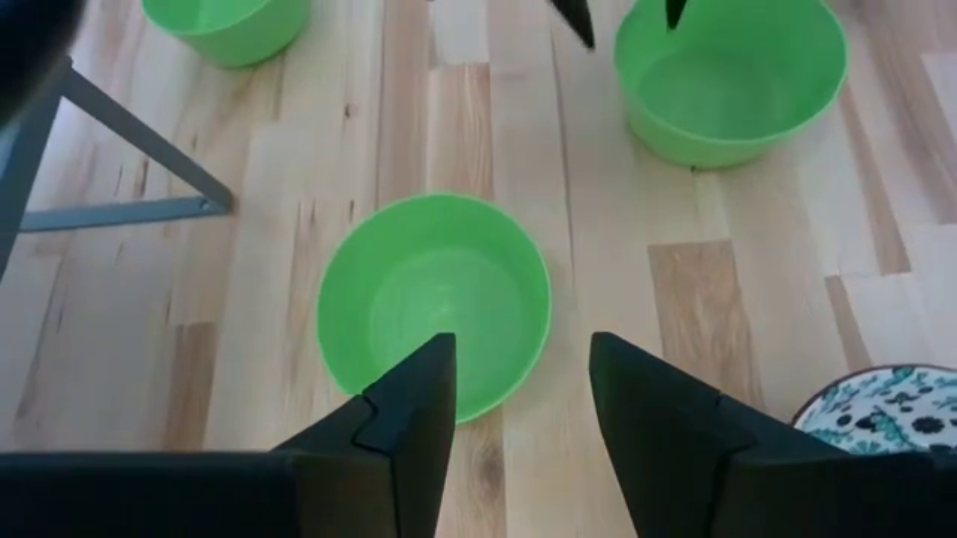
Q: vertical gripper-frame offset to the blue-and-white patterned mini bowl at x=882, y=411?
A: Down 0.074 metres.
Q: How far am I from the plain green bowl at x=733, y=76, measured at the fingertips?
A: 0.286 metres.
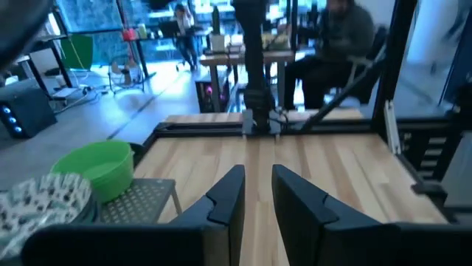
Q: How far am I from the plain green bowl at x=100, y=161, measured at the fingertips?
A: 0.413 metres.
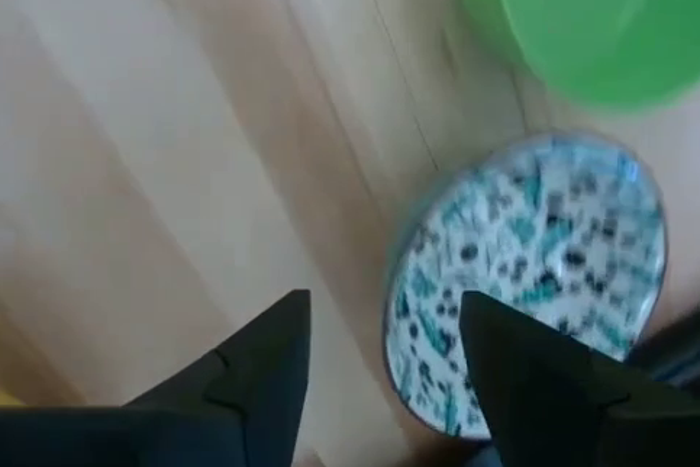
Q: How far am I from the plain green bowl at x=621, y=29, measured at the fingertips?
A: 0.170 metres.
